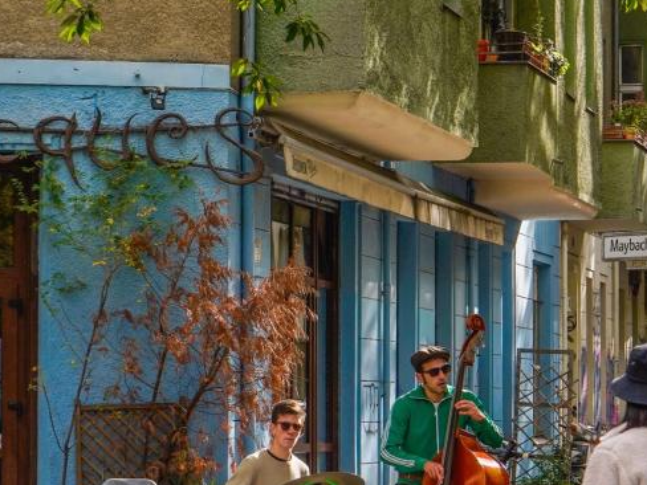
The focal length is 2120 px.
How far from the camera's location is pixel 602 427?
91.8 ft

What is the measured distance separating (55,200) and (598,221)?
1549cm

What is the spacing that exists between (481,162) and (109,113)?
259 inches

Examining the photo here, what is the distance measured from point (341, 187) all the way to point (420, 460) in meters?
6.79

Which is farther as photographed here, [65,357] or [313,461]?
[313,461]

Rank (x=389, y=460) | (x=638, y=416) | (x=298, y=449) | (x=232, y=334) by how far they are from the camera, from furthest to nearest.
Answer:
1. (x=298, y=449)
2. (x=232, y=334)
3. (x=389, y=460)
4. (x=638, y=416)

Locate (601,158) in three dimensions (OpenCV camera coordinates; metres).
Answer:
(3.78, -1.15, 28.70)

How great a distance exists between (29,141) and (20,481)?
2.89 meters

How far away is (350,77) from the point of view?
1789 cm

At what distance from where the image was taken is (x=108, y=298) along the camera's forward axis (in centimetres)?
1776

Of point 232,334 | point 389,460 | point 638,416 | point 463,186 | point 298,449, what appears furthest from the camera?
point 463,186

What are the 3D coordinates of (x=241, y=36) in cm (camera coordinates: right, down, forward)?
(-69, -175, 1807)

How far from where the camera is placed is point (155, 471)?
17274 millimetres

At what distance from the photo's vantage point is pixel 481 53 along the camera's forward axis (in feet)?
75.3

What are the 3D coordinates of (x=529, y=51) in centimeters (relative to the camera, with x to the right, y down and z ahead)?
(225, -209, 2311)

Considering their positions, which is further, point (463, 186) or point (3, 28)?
point (463, 186)

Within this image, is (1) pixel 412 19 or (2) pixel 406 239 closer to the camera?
(1) pixel 412 19

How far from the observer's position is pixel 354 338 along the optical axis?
853 inches

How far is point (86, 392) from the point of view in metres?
17.7

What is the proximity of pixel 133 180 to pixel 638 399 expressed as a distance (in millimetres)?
11773

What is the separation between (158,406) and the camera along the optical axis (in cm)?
1755

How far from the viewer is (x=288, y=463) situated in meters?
12.3

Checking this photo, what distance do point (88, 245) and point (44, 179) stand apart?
2.18 ft
